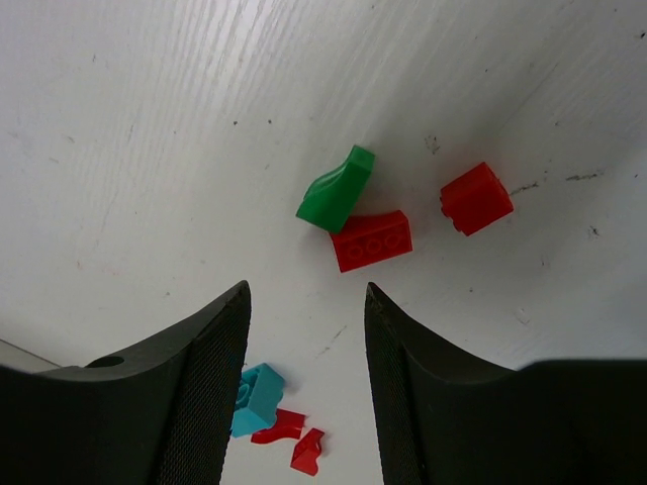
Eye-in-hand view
Q1. if the fingers only open to 0.8 cm, is the red brick located at column 371, row 241 narrow enough for them?
A1. No.

Q2. Measured from the camera's view, what's the offset of the green brick located at column 336, row 188 from the red brick located at column 371, row 241 in left/right, up/down and forward/back? Report lengths in cm.
A2. 1.5 cm left, 2.0 cm up and 1.2 cm back.

